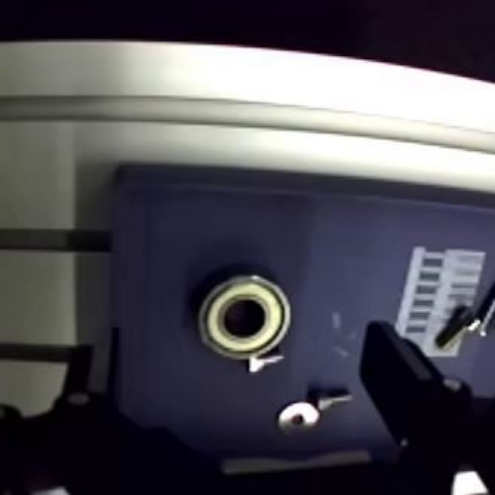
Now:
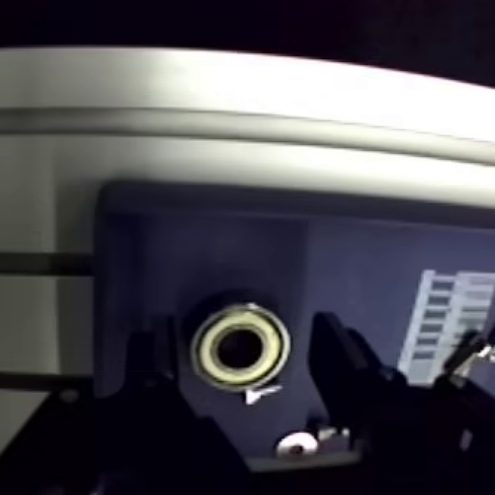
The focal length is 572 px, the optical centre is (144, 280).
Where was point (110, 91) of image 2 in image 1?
[125, 81]
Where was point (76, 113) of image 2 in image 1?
[94, 101]
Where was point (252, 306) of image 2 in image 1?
[256, 277]
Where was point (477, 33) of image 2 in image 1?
[463, 28]
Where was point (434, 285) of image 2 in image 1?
[425, 261]
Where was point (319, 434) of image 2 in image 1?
[319, 404]
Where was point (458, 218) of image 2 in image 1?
[445, 198]
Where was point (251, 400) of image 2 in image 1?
[254, 368]
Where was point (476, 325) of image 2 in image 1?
[465, 301]
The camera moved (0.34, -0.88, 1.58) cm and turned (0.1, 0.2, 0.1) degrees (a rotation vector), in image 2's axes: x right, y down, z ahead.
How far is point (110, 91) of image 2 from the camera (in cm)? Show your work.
Same point in image 1: (125, 81)
Lens distortion: too large to triangulate
Depth by eye: about 17.0 cm
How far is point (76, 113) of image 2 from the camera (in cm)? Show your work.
Same point in image 1: (94, 101)
Lens distortion: too large to triangulate
Depth by eye: about 17.8 cm
